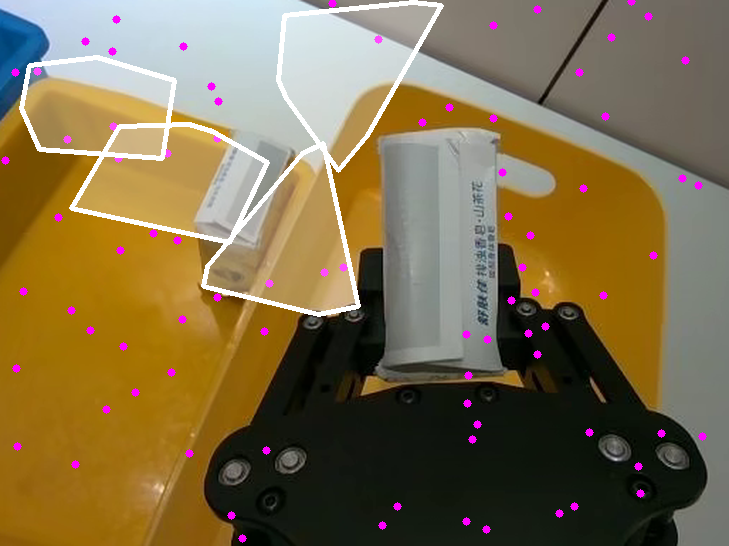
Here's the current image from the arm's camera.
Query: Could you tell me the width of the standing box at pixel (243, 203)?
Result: 3.8 cm
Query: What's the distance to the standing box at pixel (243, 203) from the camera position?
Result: 28.0 cm
